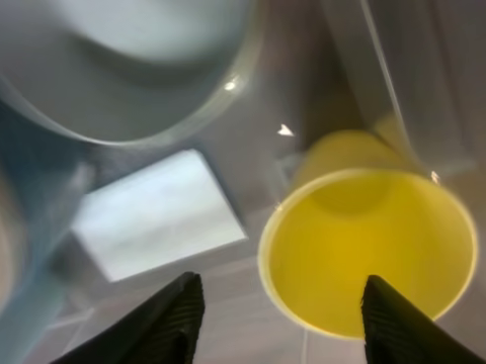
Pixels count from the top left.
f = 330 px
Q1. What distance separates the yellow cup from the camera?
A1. 0.193 metres.

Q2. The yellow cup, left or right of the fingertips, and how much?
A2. Right 0.051 metres.

